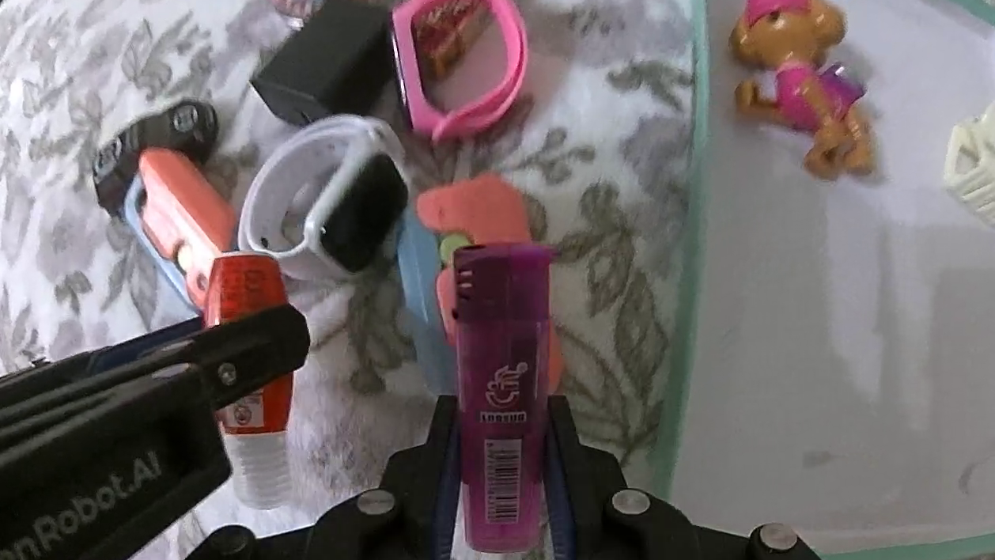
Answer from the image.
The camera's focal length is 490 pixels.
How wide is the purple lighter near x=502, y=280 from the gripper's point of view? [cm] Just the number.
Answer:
1.9
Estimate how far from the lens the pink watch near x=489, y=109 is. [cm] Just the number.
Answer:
16.2
